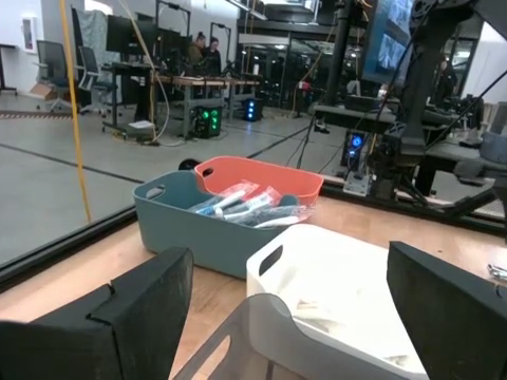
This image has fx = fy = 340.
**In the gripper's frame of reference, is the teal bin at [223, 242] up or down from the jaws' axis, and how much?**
The TCP, moving up or down in the gripper frame to center on the teal bin at [223, 242], needs to go 130 mm down.

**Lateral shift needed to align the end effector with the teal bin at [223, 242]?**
The horizontal offset in the image from the tool tip to the teal bin is 50 mm to the left.

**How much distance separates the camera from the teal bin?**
Looking through the camera, the teal bin is about 392 mm away.

